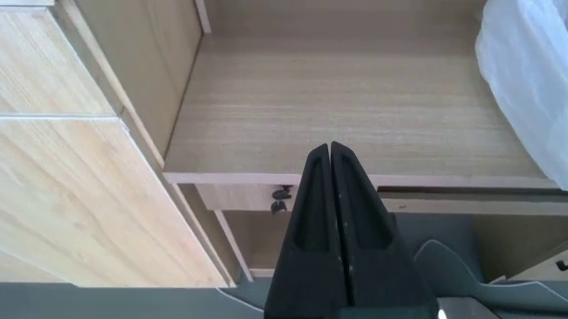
Along the viewing direction, how far away is the spot at <560, 248> (inches)? Round it. Format: JSON

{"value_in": 29}

How far into the scene is the spot at <186, 65>, counting from the camera (inches)? Round it. Format: JSON

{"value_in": 22}

how far away is the spot at <169, 99> from the camera in this shot
(in inches) Round it. Format: JSON

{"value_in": 20}

Where along the depth axis is the spot at <167, 166>, counting from the camera (inches)? Round it. Format: JSON

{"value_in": 19}

